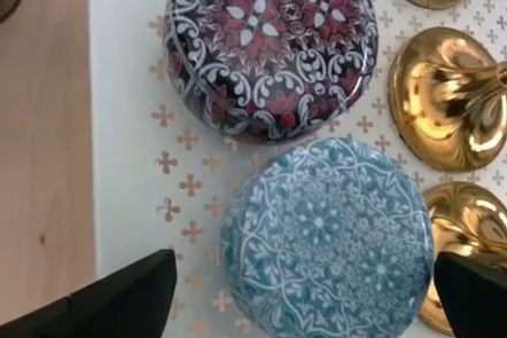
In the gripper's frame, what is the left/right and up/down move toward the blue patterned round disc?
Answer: right: 0.1 in / up: 0.6 in
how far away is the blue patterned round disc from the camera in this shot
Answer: about 3.8 in
